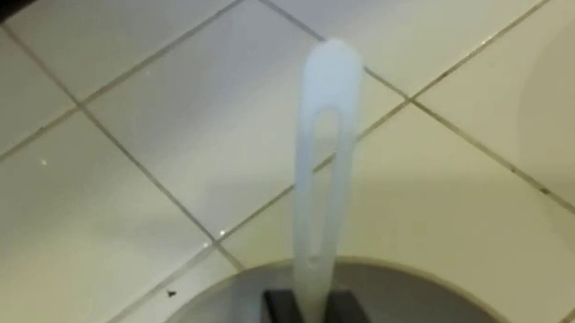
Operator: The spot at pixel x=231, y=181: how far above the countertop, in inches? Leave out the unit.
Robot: 0.0
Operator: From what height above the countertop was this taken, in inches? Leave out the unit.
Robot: 9.6
